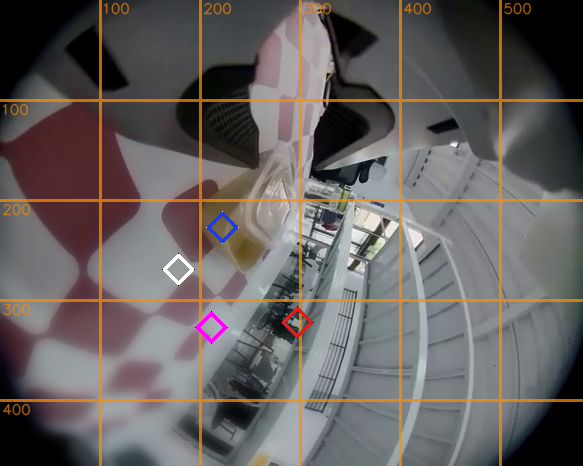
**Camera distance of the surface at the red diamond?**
Its depth is about 178 inches.

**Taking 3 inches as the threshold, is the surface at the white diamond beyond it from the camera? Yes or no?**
yes

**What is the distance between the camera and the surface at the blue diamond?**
Roughly 4 inches from the viewpoint.

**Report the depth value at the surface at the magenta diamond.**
8 inches from the camera.

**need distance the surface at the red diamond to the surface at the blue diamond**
Around 216 inches.

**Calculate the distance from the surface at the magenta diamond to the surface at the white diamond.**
approx 7 inches

